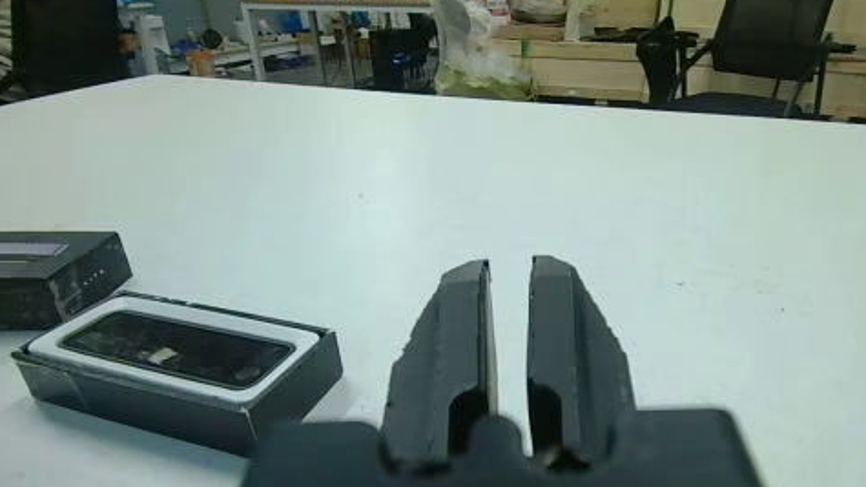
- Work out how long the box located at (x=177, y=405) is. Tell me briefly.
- close to 11.0 centimeters
